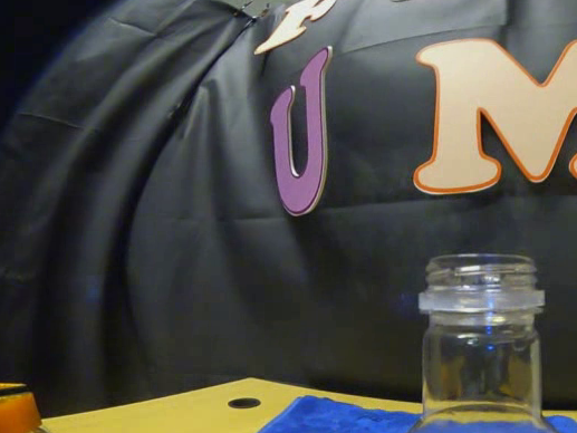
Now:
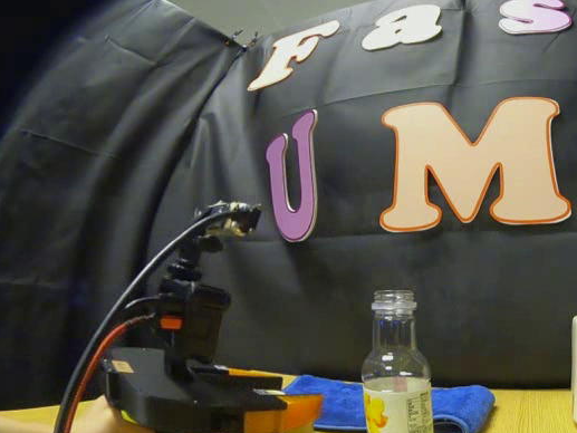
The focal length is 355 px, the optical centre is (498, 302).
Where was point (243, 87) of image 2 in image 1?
[250, 52]
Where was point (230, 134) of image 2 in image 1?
[232, 100]
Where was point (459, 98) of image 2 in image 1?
[515, 38]
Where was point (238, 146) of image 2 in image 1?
[239, 112]
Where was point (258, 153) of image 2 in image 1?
[262, 116]
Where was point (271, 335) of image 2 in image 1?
[271, 334]
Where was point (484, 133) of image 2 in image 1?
[555, 73]
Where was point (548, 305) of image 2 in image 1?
out of view
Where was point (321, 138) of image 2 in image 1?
[336, 86]
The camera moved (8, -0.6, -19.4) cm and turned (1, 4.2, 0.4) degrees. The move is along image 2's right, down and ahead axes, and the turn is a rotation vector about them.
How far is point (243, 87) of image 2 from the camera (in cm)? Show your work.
Same point in image 1: (250, 52)
Lens distortion: too large to triangulate
Depth by eye ≈ 71.8 cm
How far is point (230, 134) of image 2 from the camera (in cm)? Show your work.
Same point in image 1: (232, 100)
Lens distortion: too large to triangulate
Depth by eye ≈ 71.6 cm
